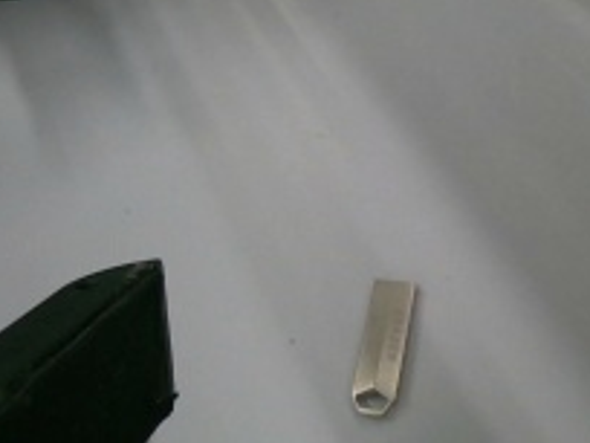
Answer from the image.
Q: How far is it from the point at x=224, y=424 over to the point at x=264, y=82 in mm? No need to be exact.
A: 124 mm
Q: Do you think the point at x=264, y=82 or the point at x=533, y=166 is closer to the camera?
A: The point at x=533, y=166
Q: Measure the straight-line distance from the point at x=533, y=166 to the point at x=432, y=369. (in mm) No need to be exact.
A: 72 mm
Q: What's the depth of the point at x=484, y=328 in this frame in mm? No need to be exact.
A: 167 mm
